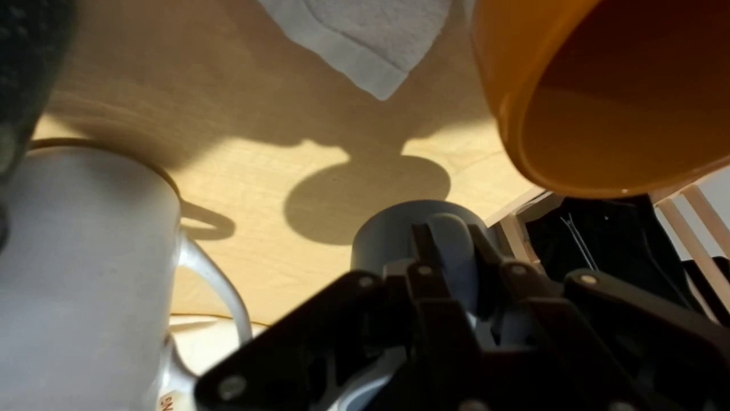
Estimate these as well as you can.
**depth of the gray cup seen at (382, 237)
(Unit: centimeters)**
18.5

**Estimate the distance from the camera to point (388, 193). (Unit: centimeters)**
27.4

**What's the straight distance from point (631, 128) over to the gray cup seen at (382, 237)? (Unit: centimeters)**
10.1

**Please verify whether the lens is less than 20 centimetres from point (631, 128). (Y/N)**
Y

**In this picture, how far from the camera is point (26, 213)? (Unit: centimeters)**
17.1

**Which one is more in the foreground, point (386, 254) or point (662, 317)?**
point (662, 317)

